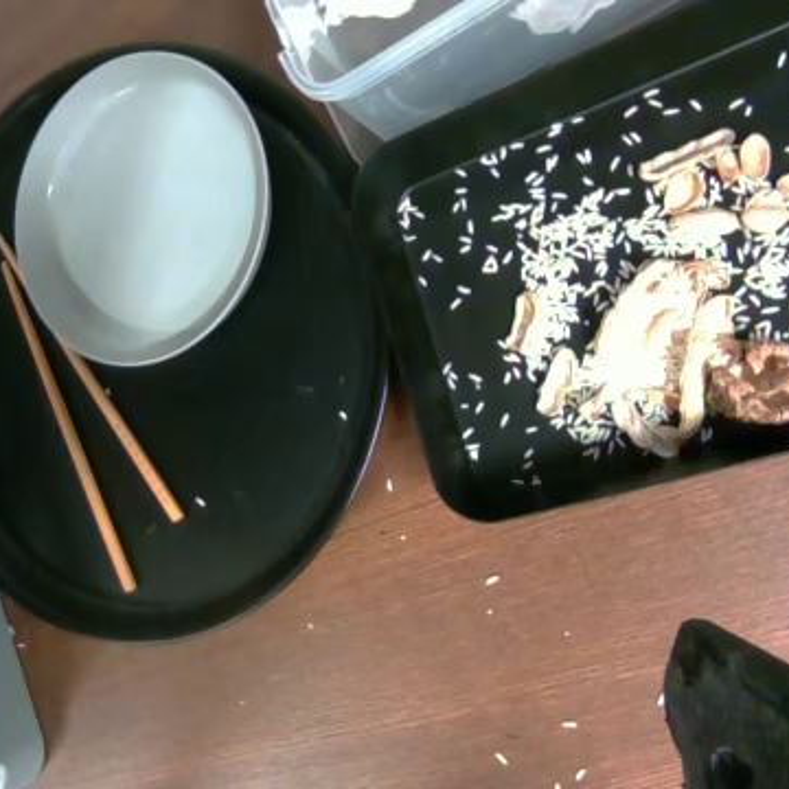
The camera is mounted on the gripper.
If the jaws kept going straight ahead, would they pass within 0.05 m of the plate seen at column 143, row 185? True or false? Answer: false
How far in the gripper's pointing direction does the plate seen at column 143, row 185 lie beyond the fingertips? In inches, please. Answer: 15.2 in
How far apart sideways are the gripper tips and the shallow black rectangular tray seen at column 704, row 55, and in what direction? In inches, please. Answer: right by 6.7 in
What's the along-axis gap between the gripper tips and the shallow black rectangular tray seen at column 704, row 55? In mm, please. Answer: 284 mm
